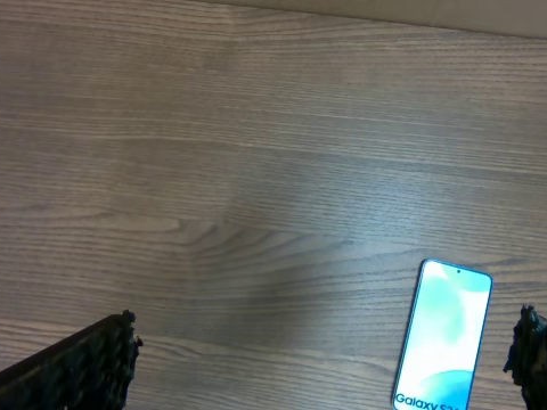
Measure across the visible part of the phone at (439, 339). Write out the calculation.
Real size ~ 7.6 cm
Edge pixels: (407, 333), (479, 348)
Apparent size = sqrt((479 - 407)**2 + (348 - 333)**2) = 74 px
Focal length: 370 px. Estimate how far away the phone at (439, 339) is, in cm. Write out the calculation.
Depth = focal length * real size / apparent size = 370 * 7.6 / 74 = 38.0 cm
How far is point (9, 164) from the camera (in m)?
0.403
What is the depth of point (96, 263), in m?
0.392
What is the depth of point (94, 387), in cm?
7.9
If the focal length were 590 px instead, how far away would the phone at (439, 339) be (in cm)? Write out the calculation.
Depth = focal length * real size / apparent size = 590 * 7.6 / 74 = 60.6 cm
